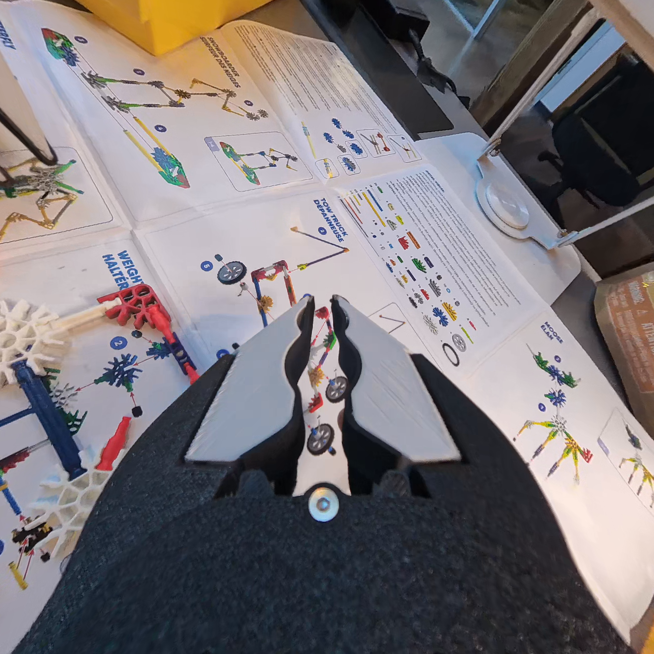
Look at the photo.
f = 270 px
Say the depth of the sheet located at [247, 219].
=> 18.9 centimetres
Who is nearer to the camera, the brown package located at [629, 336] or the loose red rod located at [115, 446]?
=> the loose red rod
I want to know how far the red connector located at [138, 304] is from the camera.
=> 14.5 centimetres
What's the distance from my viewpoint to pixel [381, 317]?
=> 20.2 centimetres
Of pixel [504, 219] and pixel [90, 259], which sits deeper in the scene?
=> pixel [504, 219]
